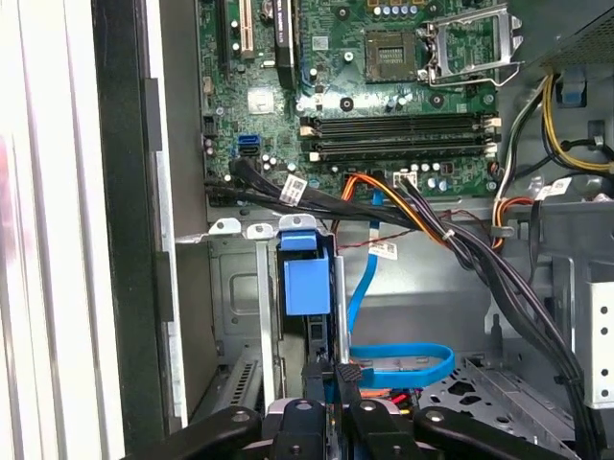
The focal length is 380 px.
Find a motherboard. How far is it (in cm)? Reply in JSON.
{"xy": [317, 90], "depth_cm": 31.7}
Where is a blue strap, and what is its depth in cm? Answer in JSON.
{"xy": [374, 379], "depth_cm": 16.5}
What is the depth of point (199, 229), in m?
0.295
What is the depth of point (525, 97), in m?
0.324
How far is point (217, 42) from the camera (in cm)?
30.9
